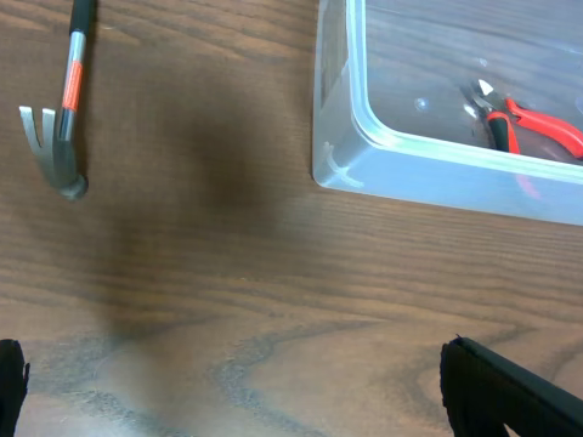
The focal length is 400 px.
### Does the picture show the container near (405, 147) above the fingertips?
yes

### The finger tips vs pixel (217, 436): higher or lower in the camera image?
higher

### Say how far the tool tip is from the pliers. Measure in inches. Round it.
around 13 inches

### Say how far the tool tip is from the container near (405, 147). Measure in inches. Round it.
around 5 inches

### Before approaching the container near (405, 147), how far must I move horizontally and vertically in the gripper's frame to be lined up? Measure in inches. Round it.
3 inches right, 1 inch up

